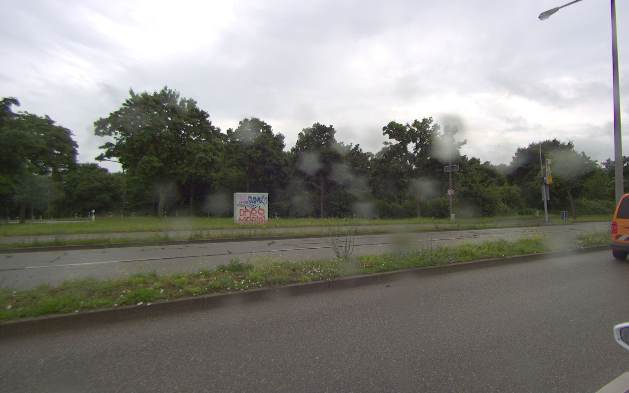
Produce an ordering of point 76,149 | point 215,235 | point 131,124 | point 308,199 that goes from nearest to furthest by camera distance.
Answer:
point 215,235 → point 131,124 → point 308,199 → point 76,149

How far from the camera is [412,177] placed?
42537 mm

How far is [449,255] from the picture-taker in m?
7.38

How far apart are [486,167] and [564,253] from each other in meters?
74.1

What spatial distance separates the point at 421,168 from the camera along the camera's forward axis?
138 feet

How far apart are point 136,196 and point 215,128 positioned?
1464 inches

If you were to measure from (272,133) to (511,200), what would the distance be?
3756 cm

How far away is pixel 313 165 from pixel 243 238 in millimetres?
25351

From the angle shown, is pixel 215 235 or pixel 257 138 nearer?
pixel 215 235

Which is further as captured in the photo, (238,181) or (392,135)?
(238,181)

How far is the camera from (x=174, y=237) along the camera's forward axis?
1272 cm

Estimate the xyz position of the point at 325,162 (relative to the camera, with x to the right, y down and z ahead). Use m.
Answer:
(1.04, -4.31, 39.40)

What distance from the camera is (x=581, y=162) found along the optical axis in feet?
134

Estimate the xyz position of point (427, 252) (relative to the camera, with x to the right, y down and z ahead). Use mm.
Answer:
(2466, 1160, 7219)

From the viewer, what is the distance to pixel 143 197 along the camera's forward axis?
206ft

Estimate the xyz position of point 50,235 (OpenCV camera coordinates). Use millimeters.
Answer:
(-10491, 1400, 12729)

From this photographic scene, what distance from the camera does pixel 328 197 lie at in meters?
42.0

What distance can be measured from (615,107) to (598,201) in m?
65.4

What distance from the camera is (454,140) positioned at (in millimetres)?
35826

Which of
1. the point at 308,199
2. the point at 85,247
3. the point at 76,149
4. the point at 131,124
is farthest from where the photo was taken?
the point at 76,149

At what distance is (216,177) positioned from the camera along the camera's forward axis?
5140cm

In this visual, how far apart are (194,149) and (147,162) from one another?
4574 millimetres
